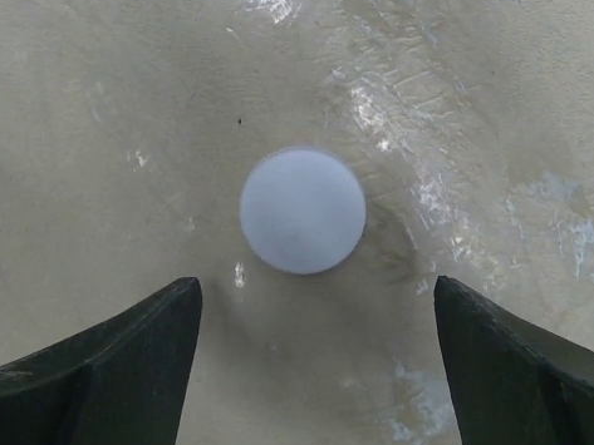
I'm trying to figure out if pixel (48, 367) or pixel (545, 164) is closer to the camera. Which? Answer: pixel (48, 367)
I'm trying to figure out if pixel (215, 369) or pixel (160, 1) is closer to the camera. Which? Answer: pixel (160, 1)
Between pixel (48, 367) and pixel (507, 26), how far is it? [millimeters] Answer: 151 mm
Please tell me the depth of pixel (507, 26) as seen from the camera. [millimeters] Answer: 149 mm
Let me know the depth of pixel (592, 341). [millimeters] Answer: 170 mm
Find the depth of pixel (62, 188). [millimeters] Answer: 163 mm
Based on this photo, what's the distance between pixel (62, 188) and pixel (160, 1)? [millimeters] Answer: 67 mm
